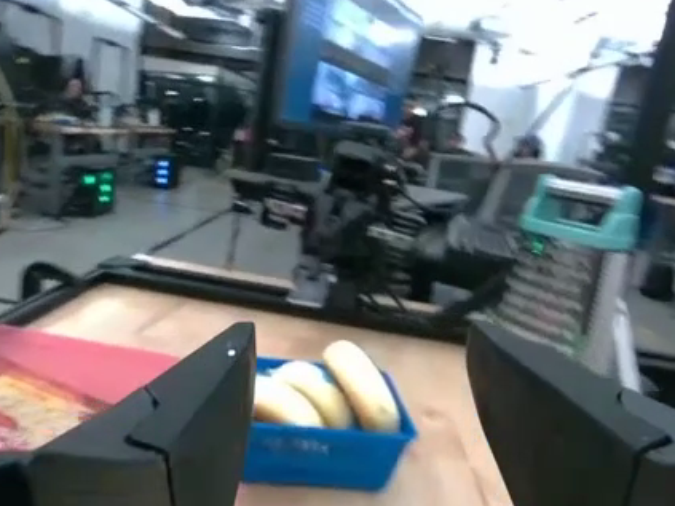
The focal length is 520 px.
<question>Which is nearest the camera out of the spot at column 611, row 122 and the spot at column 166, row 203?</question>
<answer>The spot at column 611, row 122.</answer>
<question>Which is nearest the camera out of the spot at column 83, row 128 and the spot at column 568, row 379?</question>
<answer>The spot at column 568, row 379.</answer>
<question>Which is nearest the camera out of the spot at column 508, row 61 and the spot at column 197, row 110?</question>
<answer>The spot at column 508, row 61.</answer>
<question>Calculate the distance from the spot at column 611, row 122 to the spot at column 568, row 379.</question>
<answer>4.99 metres.</answer>
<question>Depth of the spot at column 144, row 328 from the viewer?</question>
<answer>0.63 metres.</answer>
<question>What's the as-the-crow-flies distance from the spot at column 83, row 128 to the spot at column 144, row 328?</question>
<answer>4.75 metres.</answer>
